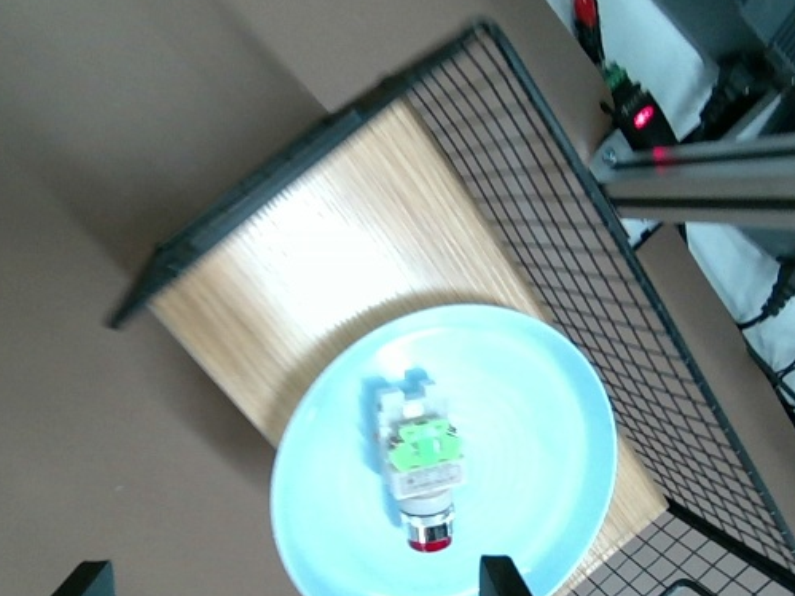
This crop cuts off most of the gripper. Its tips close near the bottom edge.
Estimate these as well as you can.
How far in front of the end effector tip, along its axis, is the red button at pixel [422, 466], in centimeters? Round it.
13
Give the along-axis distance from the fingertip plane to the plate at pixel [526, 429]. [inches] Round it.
7
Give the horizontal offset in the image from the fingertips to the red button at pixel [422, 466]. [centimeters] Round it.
right: 5
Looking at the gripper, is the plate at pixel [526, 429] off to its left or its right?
right
